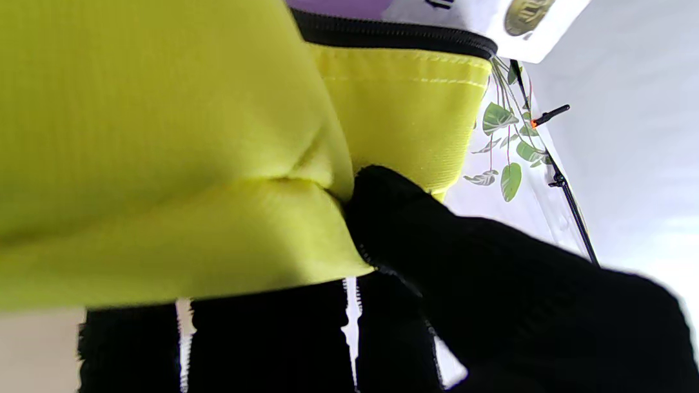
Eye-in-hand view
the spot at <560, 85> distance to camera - 90.8 centimetres
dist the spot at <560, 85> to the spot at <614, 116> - 14.4 centimetres
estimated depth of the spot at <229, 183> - 7.4 centimetres
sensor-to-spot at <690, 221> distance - 84.4 centimetres
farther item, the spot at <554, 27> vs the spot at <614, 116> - the spot at <614, 116>
